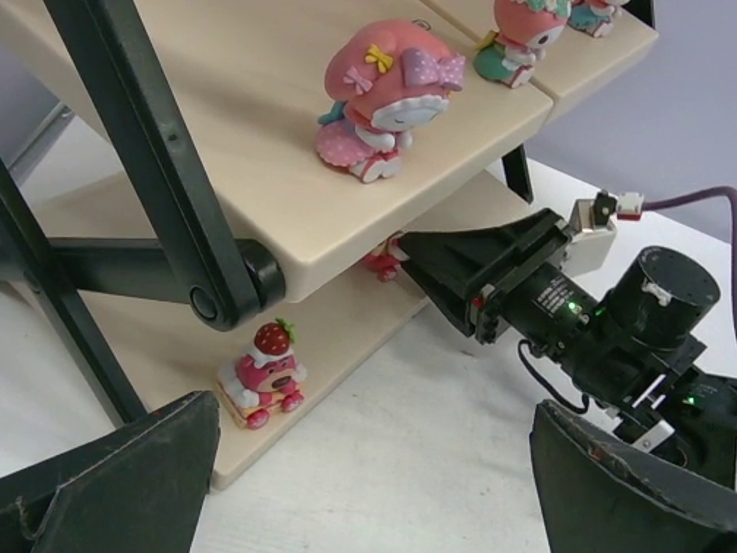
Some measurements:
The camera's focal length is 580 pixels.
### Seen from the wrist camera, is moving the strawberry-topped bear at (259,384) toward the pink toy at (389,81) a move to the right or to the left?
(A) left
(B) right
(B)

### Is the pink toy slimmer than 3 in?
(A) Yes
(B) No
(A)

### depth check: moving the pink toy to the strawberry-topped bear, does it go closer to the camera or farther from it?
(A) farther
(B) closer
(A)

